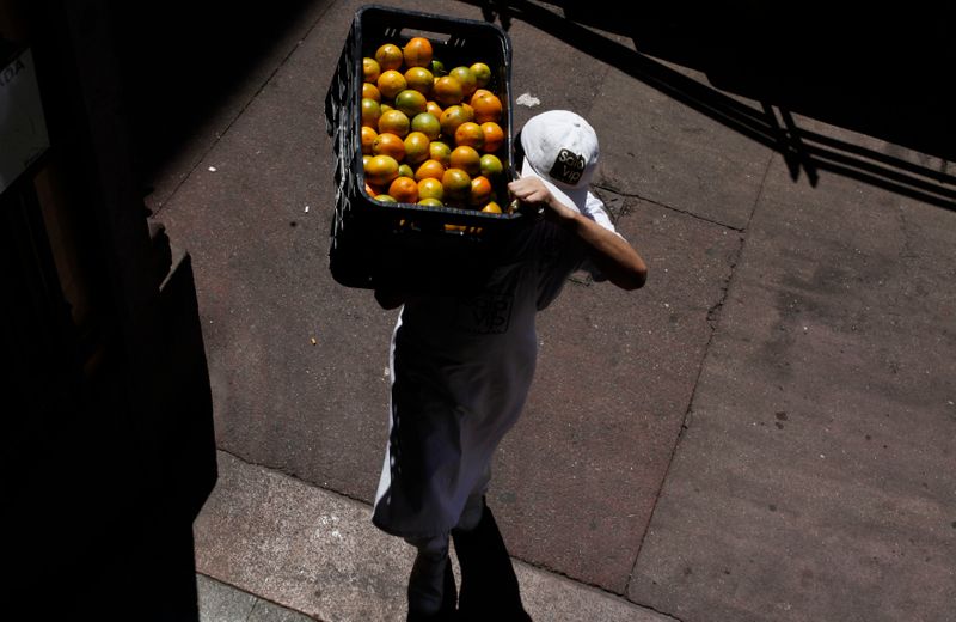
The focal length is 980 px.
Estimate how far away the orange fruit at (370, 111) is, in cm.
329.2
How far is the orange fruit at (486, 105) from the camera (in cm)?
341.0
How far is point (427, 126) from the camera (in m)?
3.359
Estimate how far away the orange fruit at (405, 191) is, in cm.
315.2
